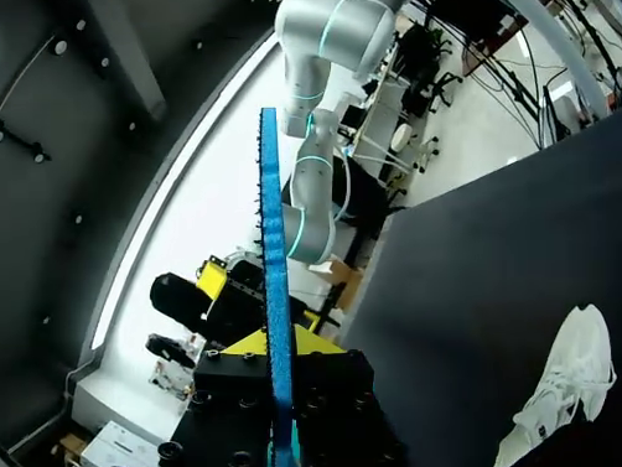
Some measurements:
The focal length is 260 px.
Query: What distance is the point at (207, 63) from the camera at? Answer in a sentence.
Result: I'd say 2.99 meters.
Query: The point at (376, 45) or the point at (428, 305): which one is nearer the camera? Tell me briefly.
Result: Going with the point at (376, 45).
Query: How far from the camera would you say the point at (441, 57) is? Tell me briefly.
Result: Depth: 3.13 meters.
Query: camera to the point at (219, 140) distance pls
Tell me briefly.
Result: Maybe 3.27 meters.
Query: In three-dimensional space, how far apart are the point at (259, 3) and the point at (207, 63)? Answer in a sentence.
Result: My estimate is 1.80 meters.
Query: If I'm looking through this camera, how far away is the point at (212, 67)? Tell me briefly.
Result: Somewhere near 3.01 meters.
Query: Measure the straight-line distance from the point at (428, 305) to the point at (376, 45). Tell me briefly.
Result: ~0.54 meters
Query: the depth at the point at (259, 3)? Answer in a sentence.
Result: The depth is 3.26 meters.
